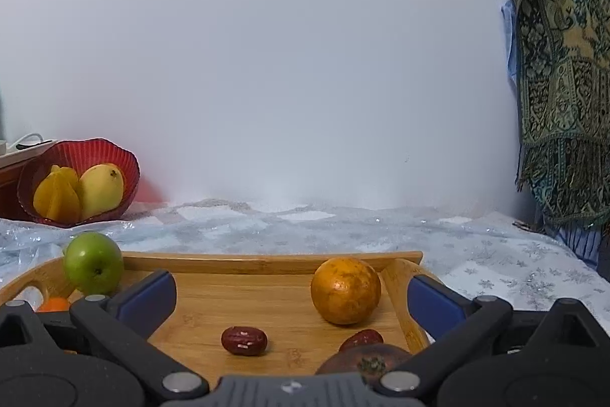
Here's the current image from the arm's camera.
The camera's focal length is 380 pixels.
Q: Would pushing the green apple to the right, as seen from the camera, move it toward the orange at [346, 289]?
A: yes
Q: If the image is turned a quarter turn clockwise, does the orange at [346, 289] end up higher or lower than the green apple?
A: lower
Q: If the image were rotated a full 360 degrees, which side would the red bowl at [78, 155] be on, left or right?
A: left
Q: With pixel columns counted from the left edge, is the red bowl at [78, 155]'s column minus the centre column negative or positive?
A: negative
